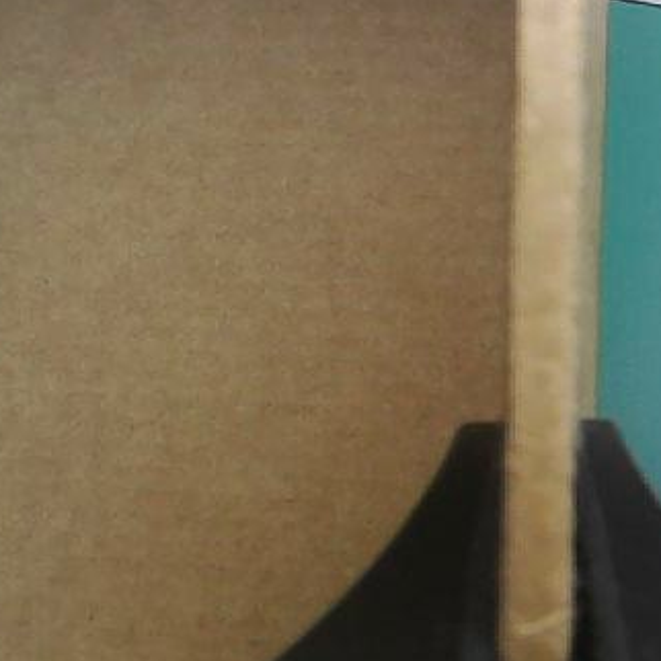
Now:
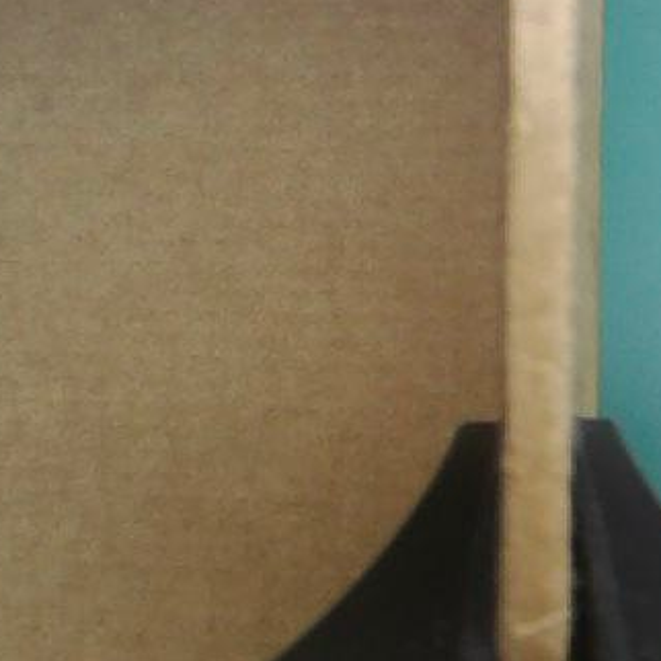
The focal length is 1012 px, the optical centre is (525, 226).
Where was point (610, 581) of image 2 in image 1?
on the gripper
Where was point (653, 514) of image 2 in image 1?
on the gripper
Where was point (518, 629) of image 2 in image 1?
moved
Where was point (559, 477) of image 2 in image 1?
moved
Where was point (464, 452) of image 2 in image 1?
on the gripper
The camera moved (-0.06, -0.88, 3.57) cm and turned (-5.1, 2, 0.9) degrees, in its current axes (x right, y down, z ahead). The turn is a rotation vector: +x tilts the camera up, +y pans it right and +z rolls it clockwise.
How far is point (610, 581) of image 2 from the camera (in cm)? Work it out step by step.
Match in image 1: it moves with the camera, so can't triangulate
Depth by eye ≈ 8.4 cm
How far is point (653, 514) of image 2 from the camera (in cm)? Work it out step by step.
Match in image 1: it moves with the camera, so can't triangulate
Depth by eye ≈ 9.7 cm
